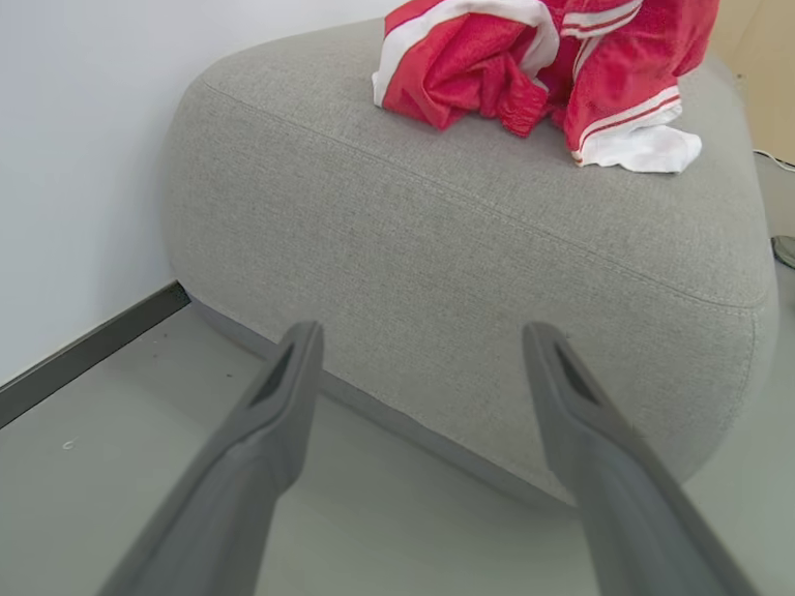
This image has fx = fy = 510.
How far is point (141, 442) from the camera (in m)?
0.489
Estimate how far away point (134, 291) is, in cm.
57.0
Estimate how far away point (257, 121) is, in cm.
40.8
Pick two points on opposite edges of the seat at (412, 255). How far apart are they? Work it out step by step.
True span ≈ 52.5 cm
Edge pixels: (162, 226), (777, 298)
Span in pixels = √((777 − 162)² + (298 − 226)²) = 619 px
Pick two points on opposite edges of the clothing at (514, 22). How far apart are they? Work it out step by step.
True span ≈ 22.9 cm
Edge pixels: (394, 9), (708, 43)
Span in pixels = √((708 − 394)² + (43 − 9)²) = 316 px
